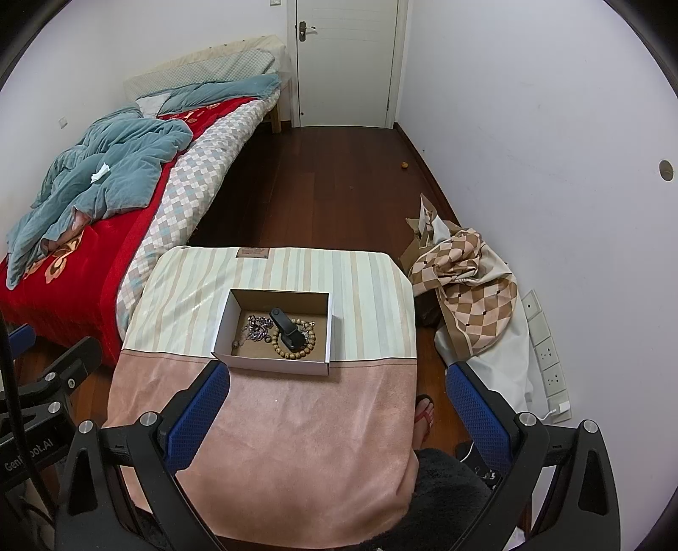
1. Not the pixel distance, the real one: how far is the closed door at (348, 64) from point (426, 87)?
0.77 m.
2. Looking at this photo, would you say point (432, 315) is nearer to the camera than the closed door at (348, 64)?
Yep.
3. If you measured straight from point (429, 99) to point (168, 100) with a ruler, what would you get?
2.00 m.
4. From where the camera sits, does point (168, 100) lie nearer than point (395, 111)?
Yep.
